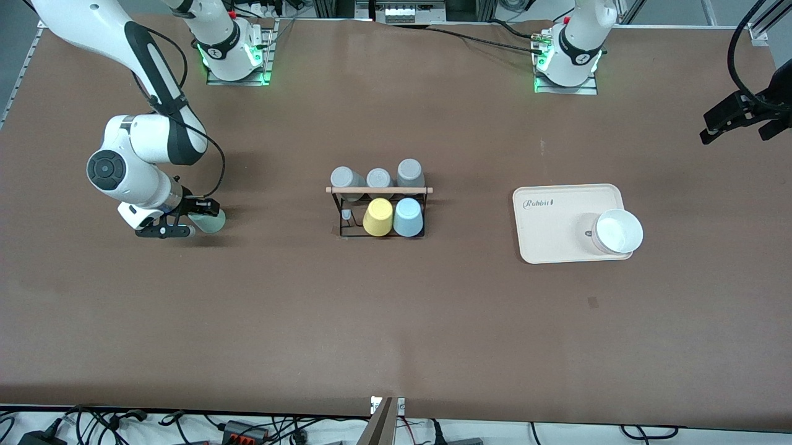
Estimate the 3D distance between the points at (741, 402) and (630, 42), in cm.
108.4
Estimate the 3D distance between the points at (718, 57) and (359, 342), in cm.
144.0
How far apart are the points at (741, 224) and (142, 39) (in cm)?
148.8
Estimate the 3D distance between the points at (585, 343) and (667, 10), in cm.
238.9
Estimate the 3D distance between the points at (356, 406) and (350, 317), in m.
0.210
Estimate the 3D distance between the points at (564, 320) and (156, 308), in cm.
105.0
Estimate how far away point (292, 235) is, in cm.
111.0
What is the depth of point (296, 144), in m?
1.199
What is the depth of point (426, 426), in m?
0.958
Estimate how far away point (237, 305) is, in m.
1.044
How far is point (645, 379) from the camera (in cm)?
98.8
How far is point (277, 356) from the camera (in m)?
1.003
